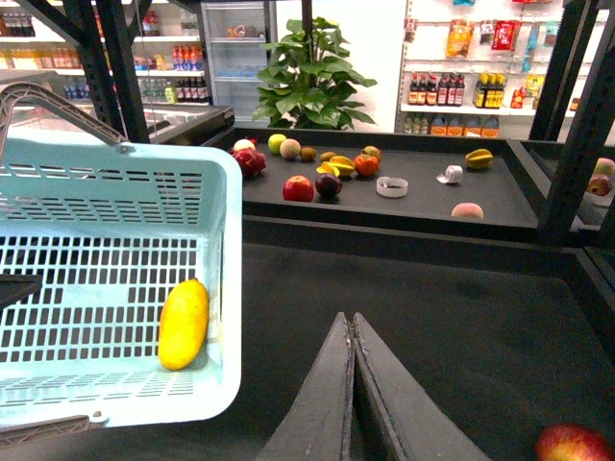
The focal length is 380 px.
### Suppose the robot spins its wrist half a turn around the camera's viewing axis. Would the red fruit at pixel column 298, row 189 then appear right or left of the mango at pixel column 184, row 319?
left

### Between the claim that the mango is further left than the red fruit at pixel column 298, row 189 and the claim that the red fruit at pixel column 298, row 189 is further left than the mango, which is mistaken, the first claim or the second claim?
the second claim

### Is it correct to say that the mango sits farther from the camera than the red fruit at pixel column 298, row 189?
no

### Would the red fruit at pixel column 298, row 189 need a longer hook than the mango to pull it in to the camera?
yes

### If the screen darkens row by row starting at the top, which of the mango or the red fruit at pixel column 298, row 189 goes dark first?
the red fruit

